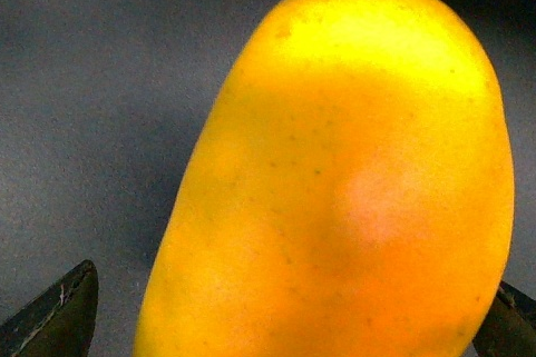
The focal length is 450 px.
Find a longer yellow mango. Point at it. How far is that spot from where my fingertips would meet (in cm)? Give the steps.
Where the fingertips would meet: at (278, 280), depth ≈ 10.0 cm
Longer yellow mango: at (330, 264), depth ≈ 6.4 cm
Forward = object depth - fingertip depth = 6.4 - 10.0 = -3.6 cm
Right of the fingertips ≈ 0.5 cm
Down from the fingertips ≈ -1.0 cm
Straight-line distance = √(forward² + right² + down²) = √((-3.6)² + 0.5² + (-1.0)²) = 3.8 cm
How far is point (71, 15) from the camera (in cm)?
12.2
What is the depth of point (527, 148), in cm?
11.6
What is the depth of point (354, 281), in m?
0.065
